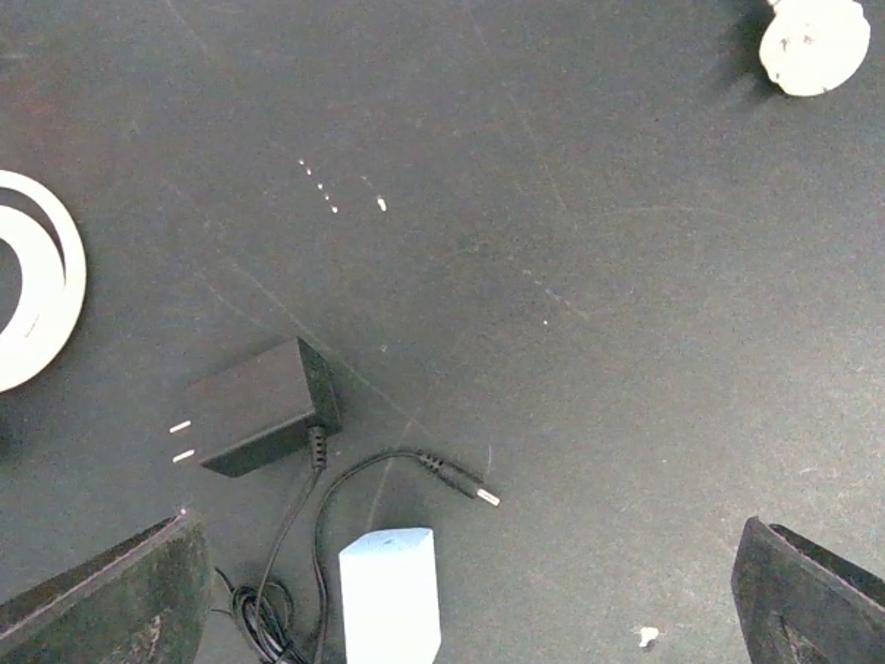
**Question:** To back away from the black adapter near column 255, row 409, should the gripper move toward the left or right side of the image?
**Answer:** right

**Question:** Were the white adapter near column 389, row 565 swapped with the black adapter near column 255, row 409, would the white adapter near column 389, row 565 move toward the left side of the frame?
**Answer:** yes

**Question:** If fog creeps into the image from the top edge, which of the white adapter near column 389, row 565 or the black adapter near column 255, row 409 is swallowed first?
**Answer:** the black adapter

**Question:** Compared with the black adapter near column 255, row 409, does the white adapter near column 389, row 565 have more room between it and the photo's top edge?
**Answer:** yes

